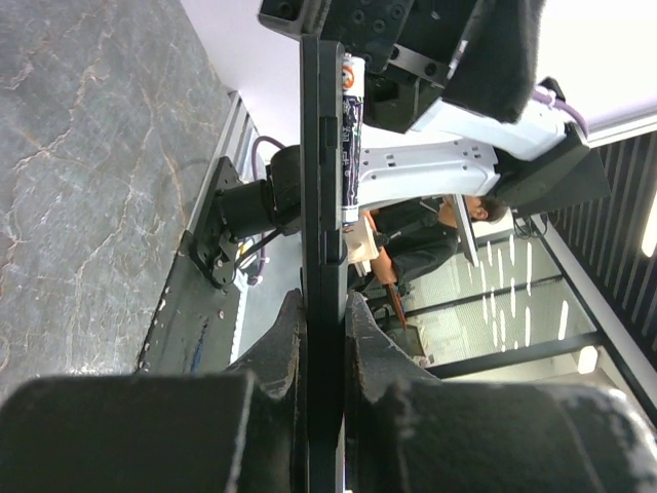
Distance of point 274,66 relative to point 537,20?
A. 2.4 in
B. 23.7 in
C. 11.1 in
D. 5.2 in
B
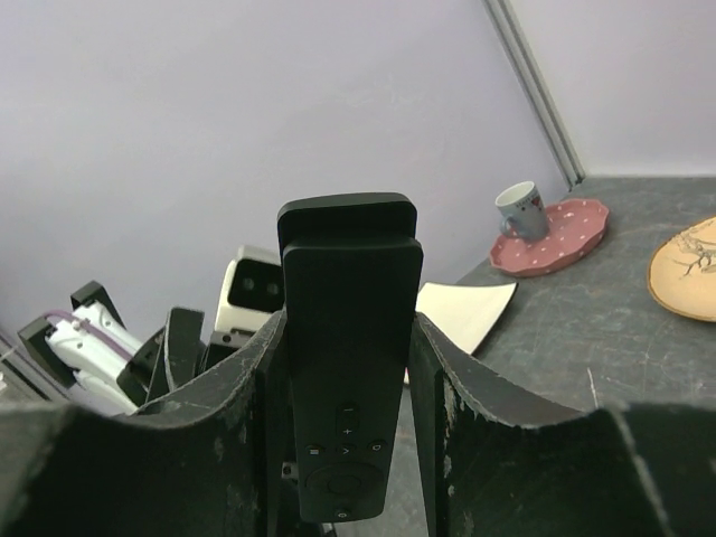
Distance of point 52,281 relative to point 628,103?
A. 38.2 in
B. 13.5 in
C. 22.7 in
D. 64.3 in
A
